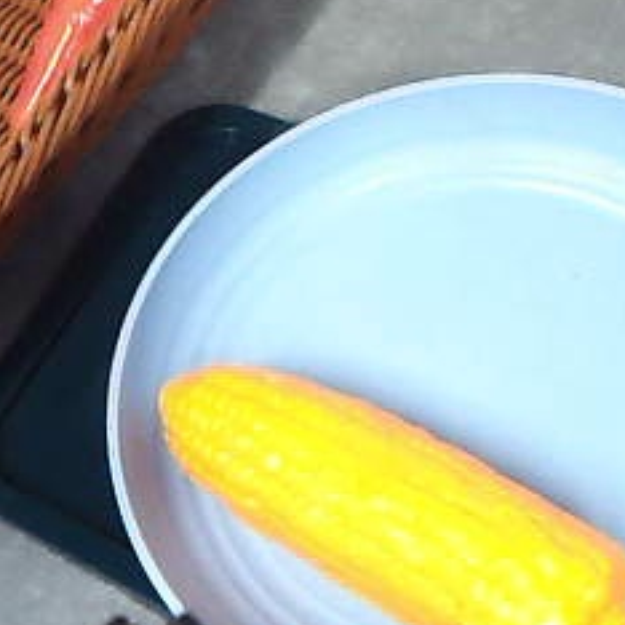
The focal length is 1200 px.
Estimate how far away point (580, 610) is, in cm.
26.6
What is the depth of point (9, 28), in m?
0.451
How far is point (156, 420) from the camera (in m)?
0.348
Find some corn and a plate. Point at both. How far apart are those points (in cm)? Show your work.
Corn: pixel (396, 511), depth ≈ 28.7 cm
Plate: pixel (548, 271), depth ≈ 35.1 cm
Offset in the image plane ≈ 8.5 cm
Depth offset = 35.1 − 28.7 = 6.4 cm
Straight-line distance = √(offset in the image plane² + depth offset²) = √(8.5² + 6.4²) = 10.6 cm
